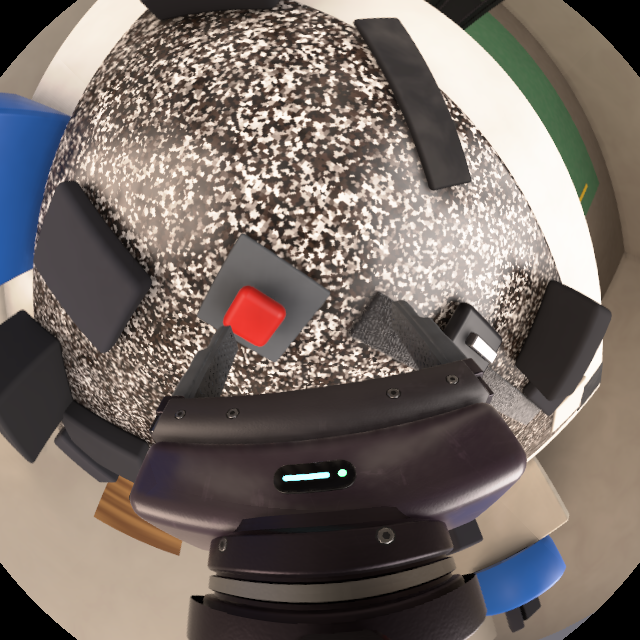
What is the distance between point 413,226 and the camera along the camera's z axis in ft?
0.67

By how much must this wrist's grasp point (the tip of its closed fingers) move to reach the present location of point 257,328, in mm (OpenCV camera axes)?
(-47, 3, 34)

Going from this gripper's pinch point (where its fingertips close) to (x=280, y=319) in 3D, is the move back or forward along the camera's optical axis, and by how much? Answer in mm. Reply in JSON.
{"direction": "forward", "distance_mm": 34}

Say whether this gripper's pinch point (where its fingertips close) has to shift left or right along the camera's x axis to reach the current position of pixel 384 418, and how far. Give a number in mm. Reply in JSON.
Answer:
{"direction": "right", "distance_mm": 23}

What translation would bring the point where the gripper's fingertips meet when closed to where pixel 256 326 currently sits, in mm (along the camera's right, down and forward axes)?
(-48, 2, 34)

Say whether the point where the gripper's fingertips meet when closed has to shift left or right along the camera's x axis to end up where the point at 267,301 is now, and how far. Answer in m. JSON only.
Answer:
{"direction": "left", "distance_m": 0.037}

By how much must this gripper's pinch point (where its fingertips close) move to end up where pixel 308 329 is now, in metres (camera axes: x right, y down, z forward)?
(-0.007, 0.006, 0.083)

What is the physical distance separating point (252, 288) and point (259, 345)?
0.168ft

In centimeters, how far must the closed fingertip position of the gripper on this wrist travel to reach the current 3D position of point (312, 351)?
10.0

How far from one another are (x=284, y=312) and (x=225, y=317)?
51 mm

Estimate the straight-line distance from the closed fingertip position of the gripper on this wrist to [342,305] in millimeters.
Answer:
80

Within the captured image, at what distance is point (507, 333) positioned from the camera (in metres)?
0.27

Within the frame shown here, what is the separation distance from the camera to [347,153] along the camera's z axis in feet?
0.57

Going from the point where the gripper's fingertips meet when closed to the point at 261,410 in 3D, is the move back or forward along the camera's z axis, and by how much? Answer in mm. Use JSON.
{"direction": "back", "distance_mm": 94}

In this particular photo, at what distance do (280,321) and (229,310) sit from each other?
0.04 m

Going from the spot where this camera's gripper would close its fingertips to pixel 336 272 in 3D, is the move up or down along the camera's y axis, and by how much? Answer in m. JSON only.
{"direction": "up", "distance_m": 0.048}

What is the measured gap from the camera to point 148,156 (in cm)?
15.3

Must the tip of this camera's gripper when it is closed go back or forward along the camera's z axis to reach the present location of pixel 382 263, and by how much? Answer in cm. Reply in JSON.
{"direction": "forward", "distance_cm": 5.6}

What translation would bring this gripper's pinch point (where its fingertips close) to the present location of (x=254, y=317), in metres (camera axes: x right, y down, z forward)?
(-0.049, -0.006, 0.030)

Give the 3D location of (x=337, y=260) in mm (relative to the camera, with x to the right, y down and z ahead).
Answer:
(16, -54, 217)
